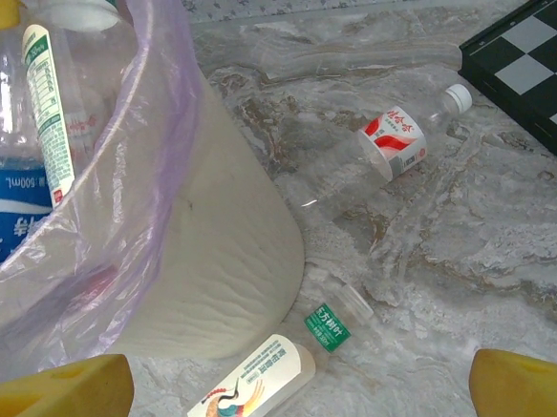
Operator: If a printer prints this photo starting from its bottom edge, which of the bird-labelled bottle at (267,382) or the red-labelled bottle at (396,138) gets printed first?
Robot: the bird-labelled bottle
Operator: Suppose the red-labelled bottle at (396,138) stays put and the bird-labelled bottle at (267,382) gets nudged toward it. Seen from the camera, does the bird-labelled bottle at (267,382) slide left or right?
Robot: right
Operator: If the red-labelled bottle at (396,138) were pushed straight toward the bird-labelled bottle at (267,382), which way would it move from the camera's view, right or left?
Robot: left
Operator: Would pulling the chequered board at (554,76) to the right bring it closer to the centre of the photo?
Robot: no
